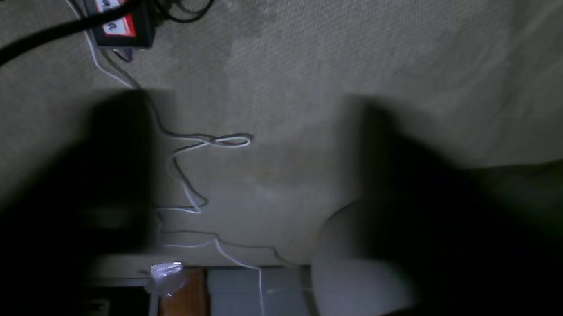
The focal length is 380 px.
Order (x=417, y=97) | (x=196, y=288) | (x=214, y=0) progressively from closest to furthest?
(x=214, y=0) → (x=417, y=97) → (x=196, y=288)

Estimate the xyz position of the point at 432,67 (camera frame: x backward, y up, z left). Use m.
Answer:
(-0.806, 0.186, -0.309)

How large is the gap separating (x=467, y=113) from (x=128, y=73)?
0.763 m

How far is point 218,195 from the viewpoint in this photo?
1.066 m

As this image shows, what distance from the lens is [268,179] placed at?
1031mm

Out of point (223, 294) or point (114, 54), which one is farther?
point (223, 294)

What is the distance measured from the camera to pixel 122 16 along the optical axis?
1.788 ft

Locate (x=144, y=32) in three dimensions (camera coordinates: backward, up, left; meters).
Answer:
(-0.575, 0.196, 0.215)

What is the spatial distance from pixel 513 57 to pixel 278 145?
20.76 inches

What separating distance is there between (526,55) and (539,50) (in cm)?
2.2

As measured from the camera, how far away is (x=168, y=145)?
881 mm

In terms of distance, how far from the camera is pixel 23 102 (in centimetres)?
76.0

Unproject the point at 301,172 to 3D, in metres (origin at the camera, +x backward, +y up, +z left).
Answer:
(-1.024, -0.040, -0.050)

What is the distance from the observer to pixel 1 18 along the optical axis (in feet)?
2.049

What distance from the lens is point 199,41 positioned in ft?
2.251

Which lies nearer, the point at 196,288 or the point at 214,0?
the point at 214,0

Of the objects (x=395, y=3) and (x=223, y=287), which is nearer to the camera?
(x=395, y=3)

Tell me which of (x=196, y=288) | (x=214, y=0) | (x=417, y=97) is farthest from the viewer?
(x=196, y=288)

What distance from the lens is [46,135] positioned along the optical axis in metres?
0.837

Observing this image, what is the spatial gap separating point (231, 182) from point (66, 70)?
48.7 cm

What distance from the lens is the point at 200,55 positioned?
0.710m

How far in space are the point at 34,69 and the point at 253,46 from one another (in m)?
0.433

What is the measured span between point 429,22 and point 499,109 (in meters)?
0.340
